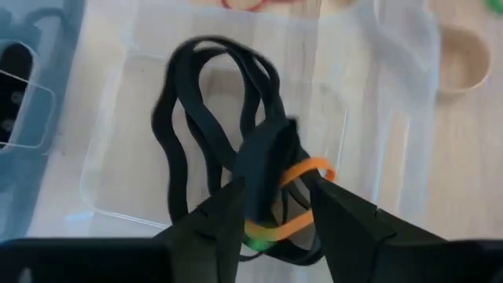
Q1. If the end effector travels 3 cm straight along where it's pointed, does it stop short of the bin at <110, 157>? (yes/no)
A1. yes

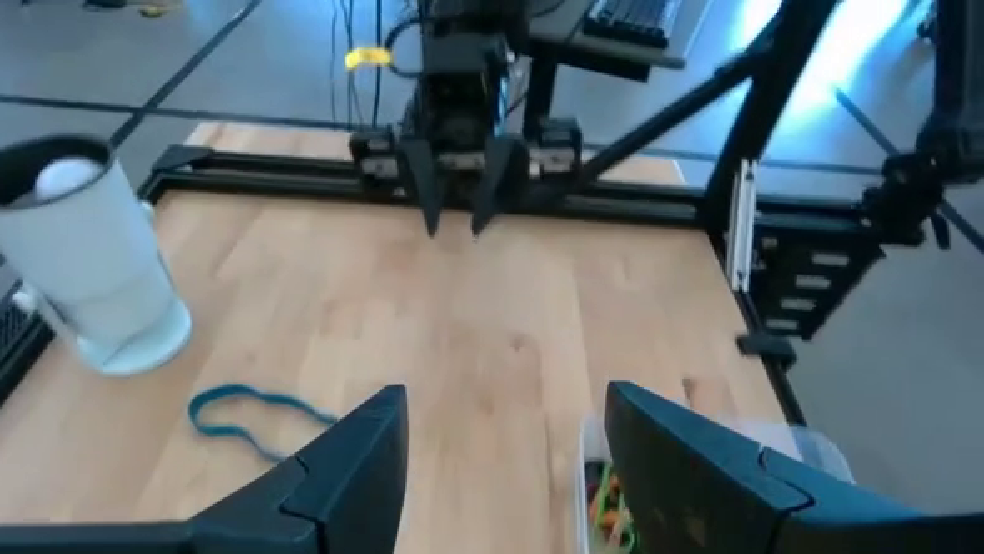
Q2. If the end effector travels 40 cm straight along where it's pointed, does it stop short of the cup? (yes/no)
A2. no

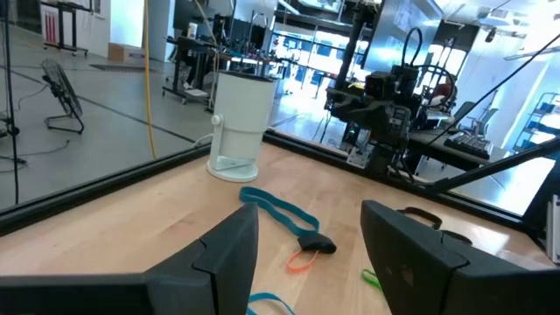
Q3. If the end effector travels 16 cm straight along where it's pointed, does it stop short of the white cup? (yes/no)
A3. yes

